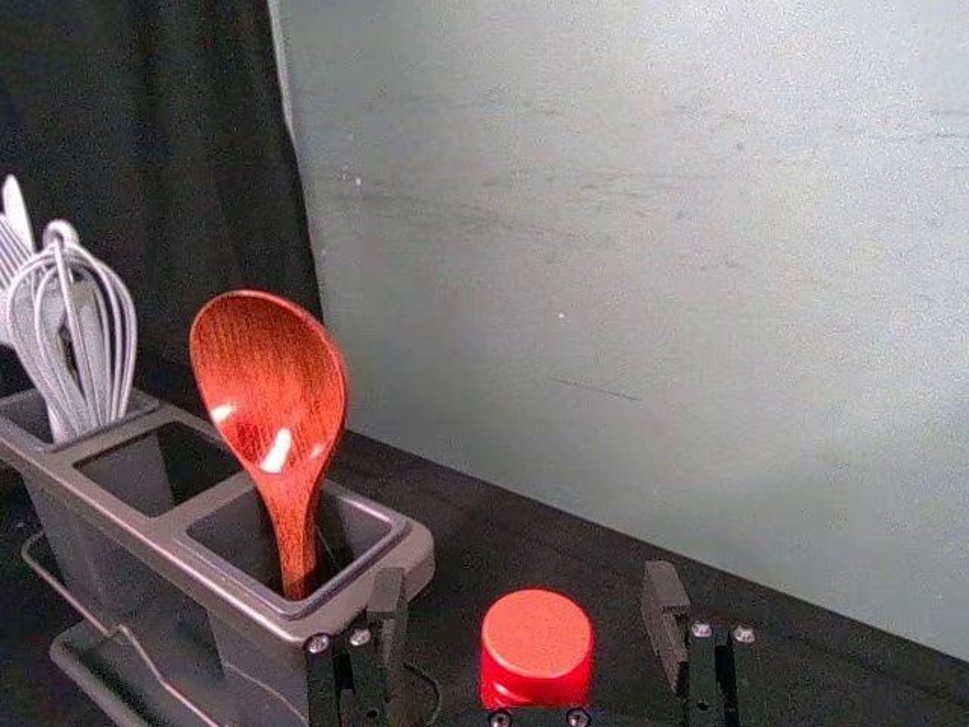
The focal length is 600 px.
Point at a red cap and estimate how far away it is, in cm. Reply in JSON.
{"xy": [538, 650], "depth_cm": 14.9}
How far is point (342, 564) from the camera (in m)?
0.231
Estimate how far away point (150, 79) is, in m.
0.742
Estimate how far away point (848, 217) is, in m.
0.546
